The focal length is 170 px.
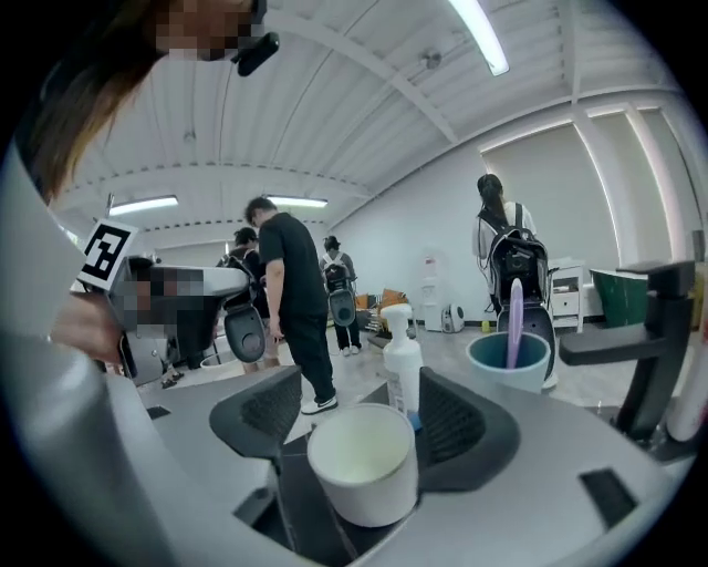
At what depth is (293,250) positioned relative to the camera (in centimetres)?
107.4

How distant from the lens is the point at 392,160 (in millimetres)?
2638

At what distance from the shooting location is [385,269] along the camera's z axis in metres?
3.853

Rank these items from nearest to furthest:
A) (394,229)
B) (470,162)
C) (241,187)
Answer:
(470,162) → (241,187) → (394,229)

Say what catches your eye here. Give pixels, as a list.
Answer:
- white cup [360, 463]

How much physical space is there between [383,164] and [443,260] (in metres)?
2.119

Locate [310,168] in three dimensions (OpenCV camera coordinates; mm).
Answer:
(-808, -1985, 2515)

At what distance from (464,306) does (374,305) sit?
216.0 cm

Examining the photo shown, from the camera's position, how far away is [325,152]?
2.206 meters

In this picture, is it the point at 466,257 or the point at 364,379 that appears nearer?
the point at 364,379

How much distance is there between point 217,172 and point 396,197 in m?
3.254

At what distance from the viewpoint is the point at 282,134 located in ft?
5.447

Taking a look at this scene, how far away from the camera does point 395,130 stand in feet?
6.302

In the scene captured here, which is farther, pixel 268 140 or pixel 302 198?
pixel 302 198

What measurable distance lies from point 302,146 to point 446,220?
259.3cm

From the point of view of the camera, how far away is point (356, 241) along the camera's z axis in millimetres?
4422

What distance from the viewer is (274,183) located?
7.801ft

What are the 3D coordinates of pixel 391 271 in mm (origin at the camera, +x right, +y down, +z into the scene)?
(778, -258, 3742)
